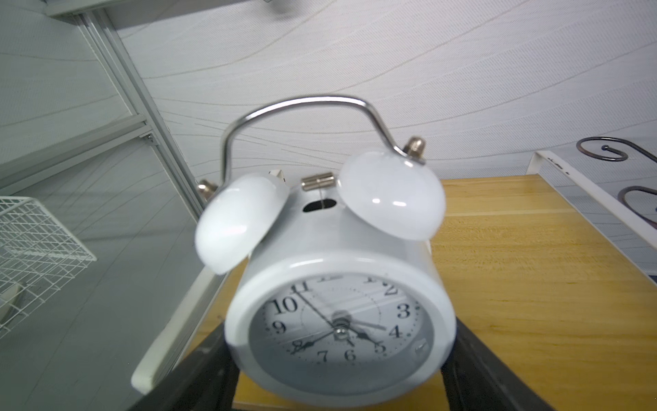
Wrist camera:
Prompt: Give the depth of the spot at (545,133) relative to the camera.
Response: 14.6 inches

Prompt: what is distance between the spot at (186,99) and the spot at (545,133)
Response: 24.9 inches

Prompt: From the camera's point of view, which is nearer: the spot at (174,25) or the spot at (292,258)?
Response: the spot at (292,258)

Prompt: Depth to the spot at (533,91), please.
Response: 13.5 inches

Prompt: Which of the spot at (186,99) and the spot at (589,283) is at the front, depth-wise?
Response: the spot at (589,283)

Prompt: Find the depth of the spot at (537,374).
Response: 4.5 inches

